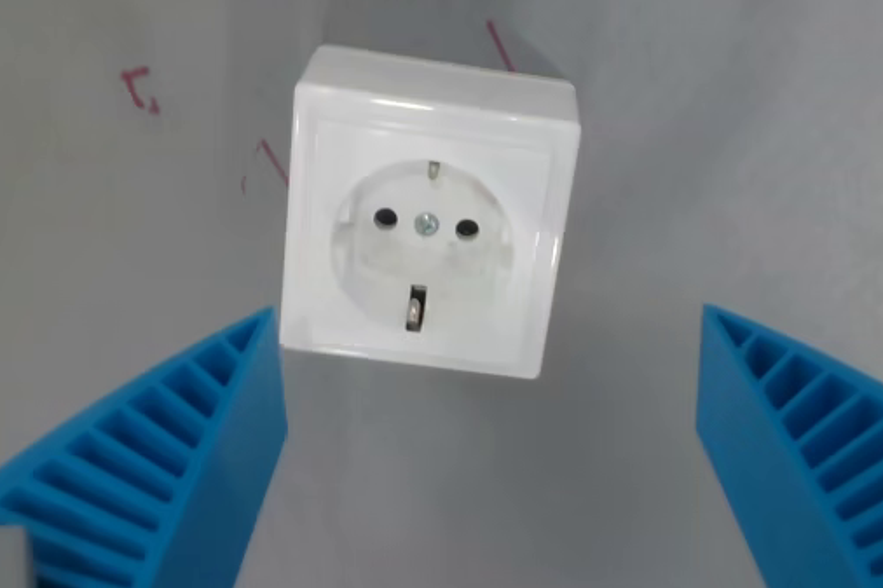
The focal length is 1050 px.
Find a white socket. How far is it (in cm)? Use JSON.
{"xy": [431, 168], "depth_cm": 22.7}
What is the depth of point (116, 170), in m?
0.270
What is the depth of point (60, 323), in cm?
28.7
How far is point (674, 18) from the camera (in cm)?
25.7
